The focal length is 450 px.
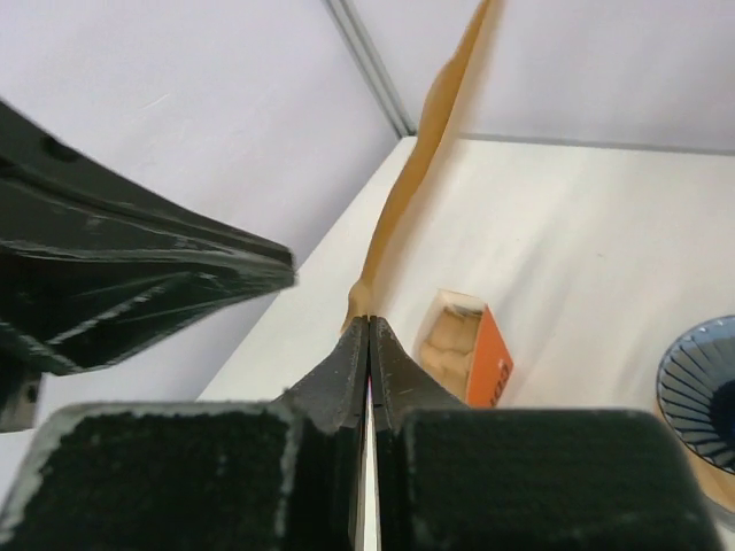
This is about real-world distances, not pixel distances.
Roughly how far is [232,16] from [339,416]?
2.371 ft

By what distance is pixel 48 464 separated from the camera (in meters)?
0.03

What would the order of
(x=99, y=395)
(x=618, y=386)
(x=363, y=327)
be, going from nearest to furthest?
(x=363, y=327) → (x=618, y=386) → (x=99, y=395)

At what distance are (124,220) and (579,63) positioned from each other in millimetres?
615

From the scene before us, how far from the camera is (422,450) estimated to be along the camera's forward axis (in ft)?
0.11

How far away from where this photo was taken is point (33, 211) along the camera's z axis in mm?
112

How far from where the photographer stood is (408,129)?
905 millimetres

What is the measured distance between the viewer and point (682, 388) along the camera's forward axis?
0.29 meters

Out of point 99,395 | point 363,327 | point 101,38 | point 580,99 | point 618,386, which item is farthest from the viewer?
point 99,395

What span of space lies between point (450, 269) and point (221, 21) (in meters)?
0.48

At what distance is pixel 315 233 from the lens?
857 millimetres

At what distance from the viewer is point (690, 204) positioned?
1.683 ft

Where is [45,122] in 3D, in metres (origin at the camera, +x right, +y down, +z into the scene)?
(-0.396, -0.188, 0.537)

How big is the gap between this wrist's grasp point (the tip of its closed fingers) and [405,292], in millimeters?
495

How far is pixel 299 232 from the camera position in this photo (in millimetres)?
830

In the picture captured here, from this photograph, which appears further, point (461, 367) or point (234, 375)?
point (234, 375)

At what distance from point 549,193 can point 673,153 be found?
15.4cm

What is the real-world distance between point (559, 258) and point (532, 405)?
192 millimetres

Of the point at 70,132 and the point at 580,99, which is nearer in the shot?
the point at 70,132

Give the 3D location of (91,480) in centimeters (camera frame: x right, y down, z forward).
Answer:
(-1.9, 1.4, 3.1)

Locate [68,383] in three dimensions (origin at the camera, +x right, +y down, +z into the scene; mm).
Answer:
(-438, 152, 639)

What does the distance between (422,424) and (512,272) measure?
1.869 ft

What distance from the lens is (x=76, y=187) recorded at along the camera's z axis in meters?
0.12

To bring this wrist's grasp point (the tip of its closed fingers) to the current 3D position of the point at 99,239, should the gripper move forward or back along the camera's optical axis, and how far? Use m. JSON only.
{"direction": "back", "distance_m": 0.028}

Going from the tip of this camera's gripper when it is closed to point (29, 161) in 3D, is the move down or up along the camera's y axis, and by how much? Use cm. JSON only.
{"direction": "up", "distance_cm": 4.7}

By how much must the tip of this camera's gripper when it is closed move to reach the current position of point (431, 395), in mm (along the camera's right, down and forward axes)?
(12, 5, -66)

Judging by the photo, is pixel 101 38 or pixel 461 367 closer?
pixel 461 367
